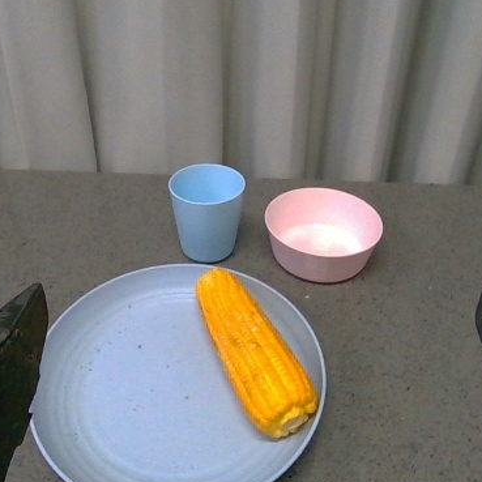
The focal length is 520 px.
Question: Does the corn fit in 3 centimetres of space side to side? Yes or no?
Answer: no

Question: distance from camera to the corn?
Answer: It's roughly 38.3 centimetres from the lens.

